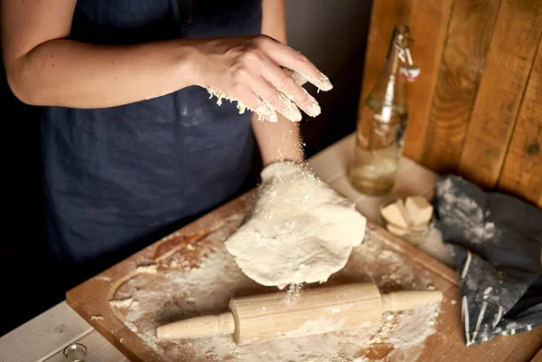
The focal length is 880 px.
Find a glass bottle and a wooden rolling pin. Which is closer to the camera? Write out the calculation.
Glass bottle: at (383, 120), depth ~ 146.3 cm
Wooden rolling pin: at (299, 313), depth ~ 119.7 cm
Comparison: 119.7 < 146.3
Answer: wooden rolling pin
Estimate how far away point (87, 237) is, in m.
1.431
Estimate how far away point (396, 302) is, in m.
1.236
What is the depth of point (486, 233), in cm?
139.6
